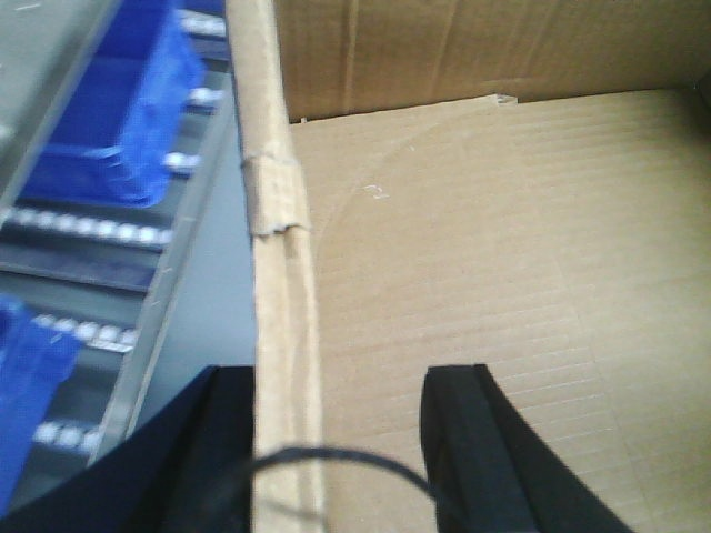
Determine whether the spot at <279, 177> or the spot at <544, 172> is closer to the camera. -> The spot at <279, 177>.
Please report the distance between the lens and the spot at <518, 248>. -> 31.2 cm.
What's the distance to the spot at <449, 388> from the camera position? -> 9.5 cm.
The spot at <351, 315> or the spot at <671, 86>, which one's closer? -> The spot at <351, 315>.
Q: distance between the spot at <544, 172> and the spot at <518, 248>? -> 5.6 cm.
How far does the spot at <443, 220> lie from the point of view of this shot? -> 31.8 cm.
